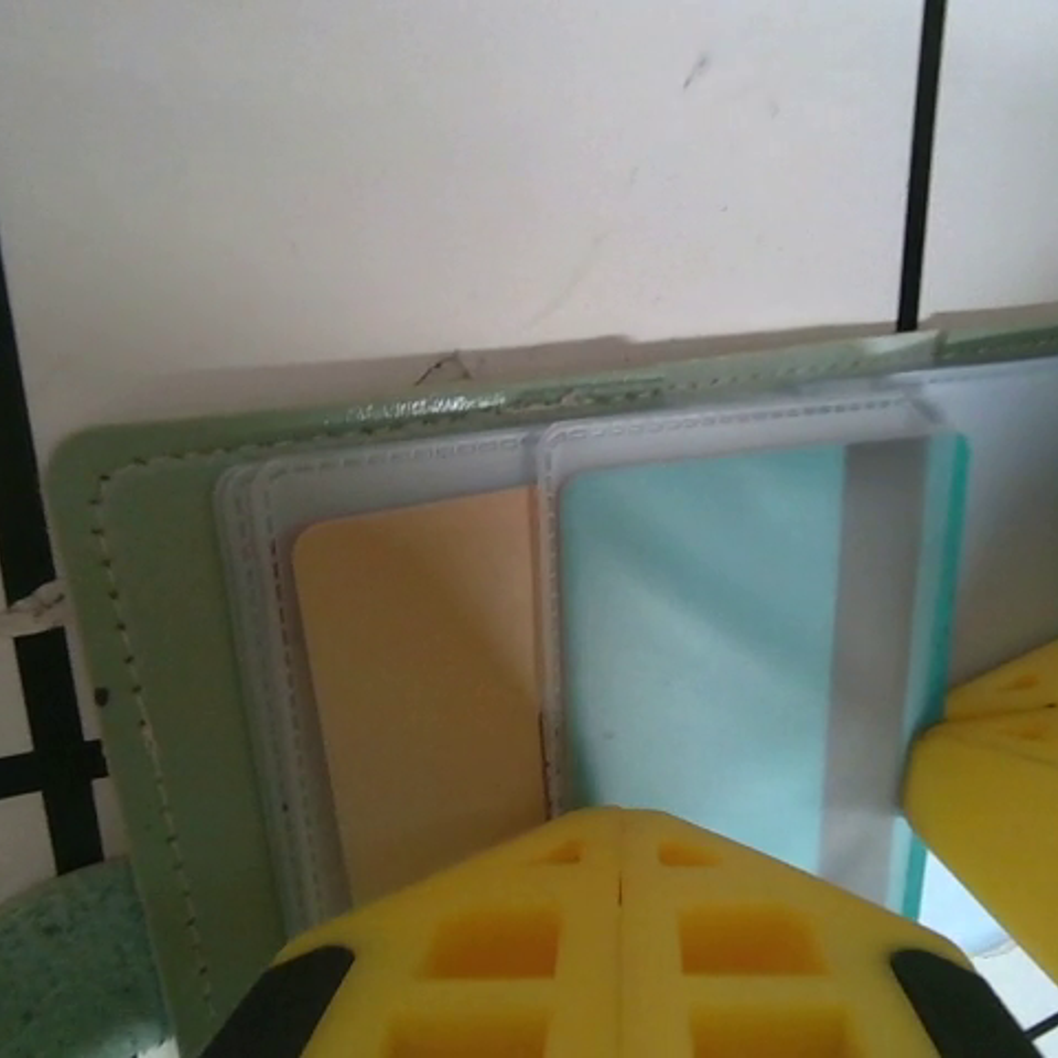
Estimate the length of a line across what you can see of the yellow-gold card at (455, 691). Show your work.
True span ≈ 2.3 cm
Opposite edges: (319, 713), (539, 679)
Apparent span = √((539 − 319)² + (713 − 679)²) = 223 px
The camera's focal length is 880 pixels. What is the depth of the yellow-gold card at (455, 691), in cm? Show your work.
Depth = focal length × true span ÷ apparent span = 880 × 2.3 ÷ 223 = 9.1 cm
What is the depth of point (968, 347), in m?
0.118
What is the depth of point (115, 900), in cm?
8.2
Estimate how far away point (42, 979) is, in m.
0.081
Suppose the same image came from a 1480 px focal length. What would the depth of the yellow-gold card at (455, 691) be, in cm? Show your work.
Depth = focal length × true span ÷ apparent span = 1480 × 2.3 ÷ 223 = 15.3 cm
